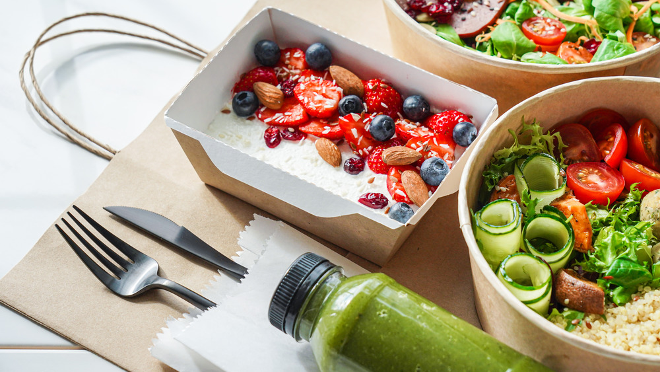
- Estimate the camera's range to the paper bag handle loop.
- 49.8 cm
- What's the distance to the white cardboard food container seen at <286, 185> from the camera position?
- 41.2 cm
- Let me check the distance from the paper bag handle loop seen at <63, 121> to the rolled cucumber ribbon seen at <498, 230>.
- 27.9 cm
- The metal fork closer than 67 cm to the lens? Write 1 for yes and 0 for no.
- 1
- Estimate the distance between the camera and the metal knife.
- 43.4 cm
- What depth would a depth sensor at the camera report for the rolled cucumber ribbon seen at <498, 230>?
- 36.5 cm
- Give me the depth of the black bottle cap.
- 36.1 cm
